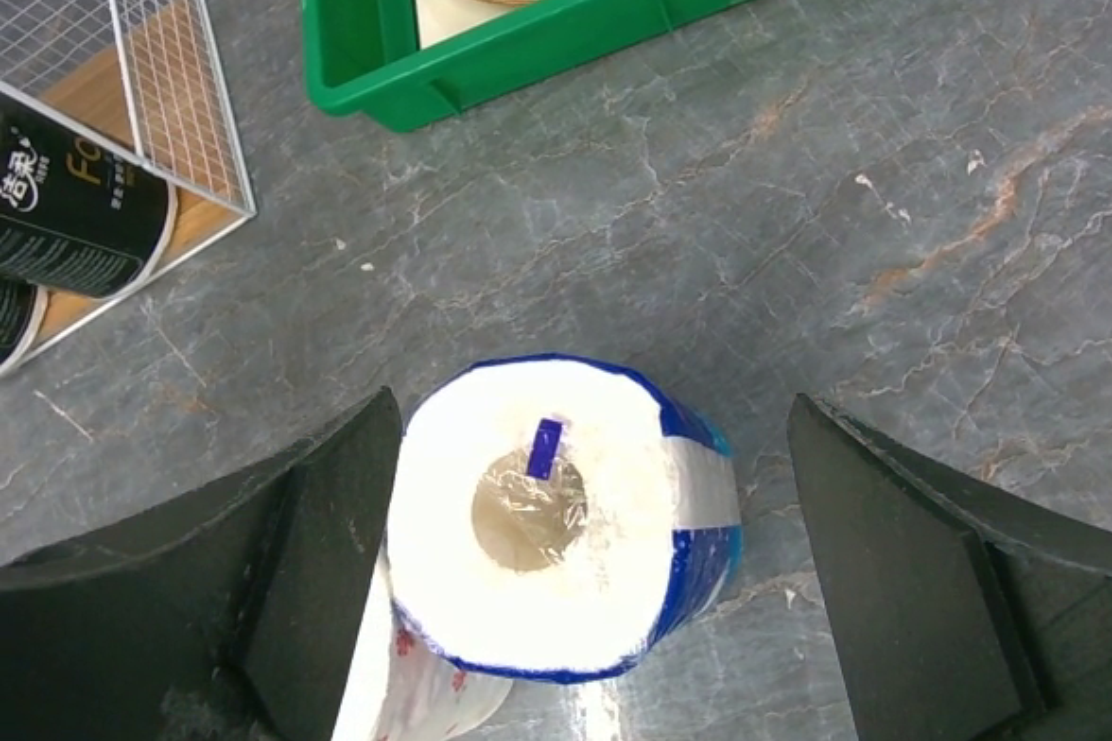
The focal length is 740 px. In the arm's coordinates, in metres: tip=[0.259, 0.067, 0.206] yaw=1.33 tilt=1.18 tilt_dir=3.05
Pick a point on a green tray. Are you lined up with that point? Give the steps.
Green tray: at (570, 12)
Where the gripper would land, going straight down: (695, 454)
Gap right in the image ≈ -0.058 m
Gap up in the image ≈ 0.209 m
Image right, in the arm's axes = (cos(yaw), sin(yaw)) = (cos(1.33), sin(1.33)) = (0.238, 0.971)
Image up, in the arm's axes = (-sin(yaw), cos(yaw)) = (-0.971, 0.238)
Move = gap right × image right + gap up × image up = -0.058 × (0.238, 0.971) + 0.209 × (-0.971, 0.238) = (-0.217, -0.007) m
New position = tip + move = (0.259, 0.067) + (-0.217, -0.007) = (0.042, 0.060) m
Distance to move = √((-0.217)² + (-0.007)²) = 0.217 m
Lined up (within 0.02 m)? 0.217 ≥ 0.02, so no
